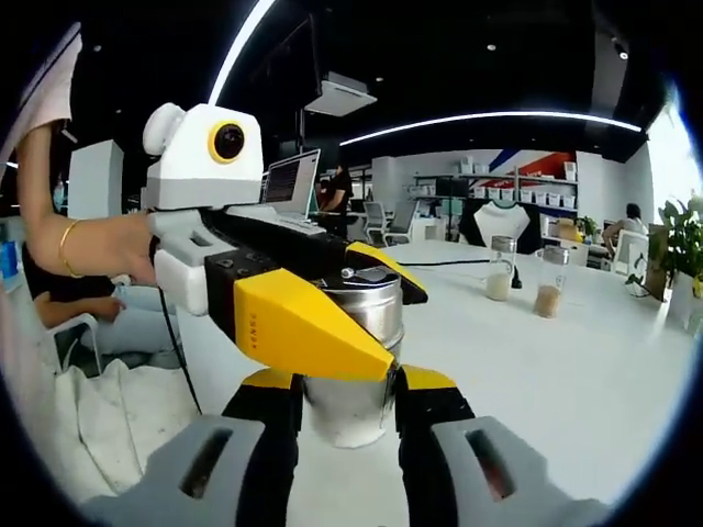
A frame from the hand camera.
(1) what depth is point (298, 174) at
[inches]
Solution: 29.6 inches
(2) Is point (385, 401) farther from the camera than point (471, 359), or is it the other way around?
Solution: point (471, 359)
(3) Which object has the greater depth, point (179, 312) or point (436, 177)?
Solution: point (436, 177)
